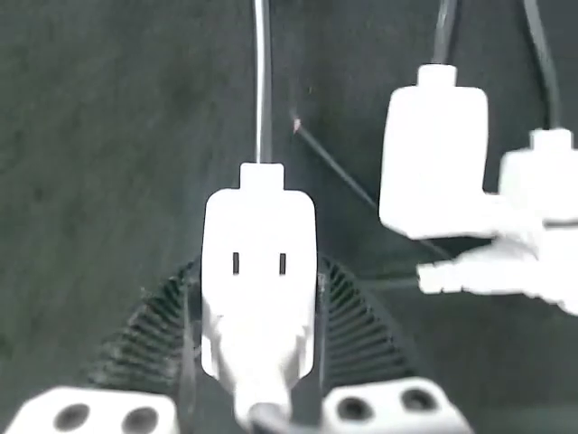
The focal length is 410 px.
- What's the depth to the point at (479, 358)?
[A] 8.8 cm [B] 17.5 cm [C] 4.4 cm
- B
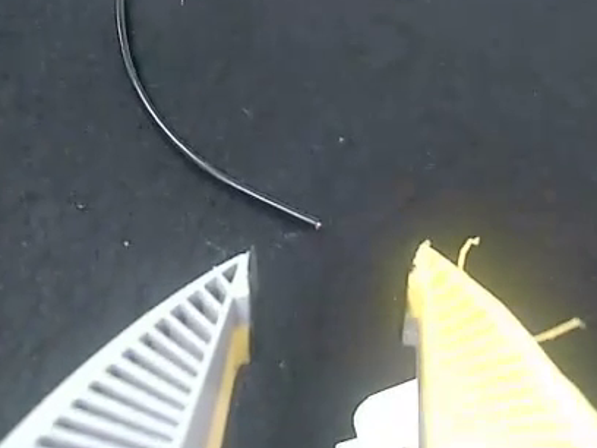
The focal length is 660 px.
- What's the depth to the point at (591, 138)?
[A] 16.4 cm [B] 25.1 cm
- B
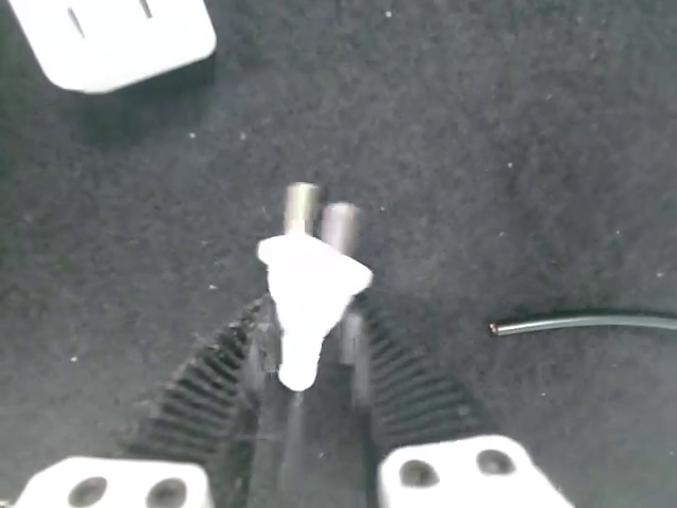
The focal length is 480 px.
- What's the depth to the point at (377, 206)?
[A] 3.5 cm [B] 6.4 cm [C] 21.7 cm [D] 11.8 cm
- D
